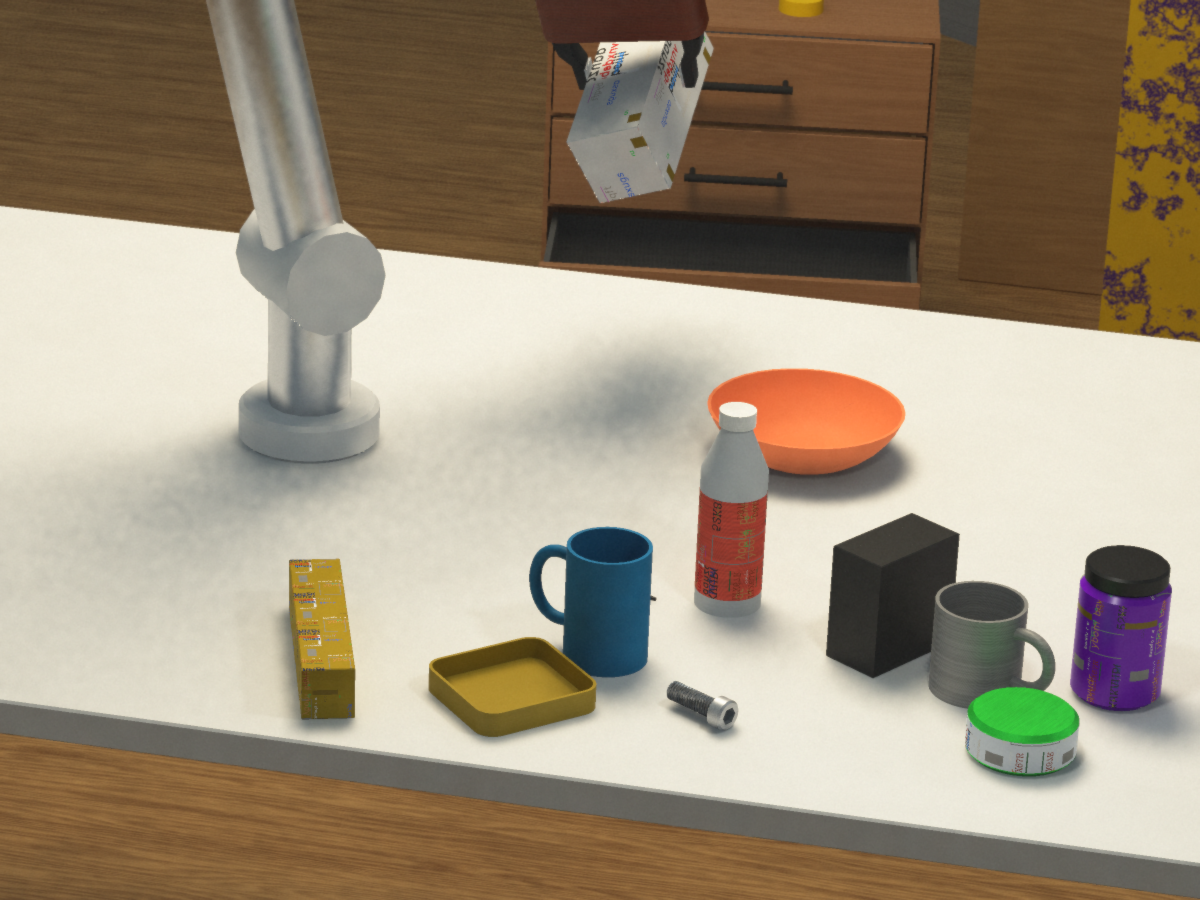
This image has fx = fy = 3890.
How far off is the can located at 1022,731 from whoever took this picture (cm)? Roughly is fine. Leave out the unit. 292
How far away does the box located at 634,117 sit from the point where this was shot (cm)? Roughly is fine. Leave out the unit. 339
Do you think point 314,741 or point 794,354 is closer to the camera? point 314,741
Depth of point 239,200 from the viewer (cm)? Roughly is fine. Leave out the unit. 623
What's the range from the camera to the bowl located at 813,417 (cm)? Roughly is fine. Leave out the unit. 349
Where along the depth axis is point 1193,561, counting from the camera (cm)? Roughly is fine. Leave out the unit. 328
Tell me if point 1031,553 is nearer to the camera than 200 centimetres. No
Could you estimate how far point 832,473 is from the camera (cm)? Roughly is fine. Leave out the unit. 341
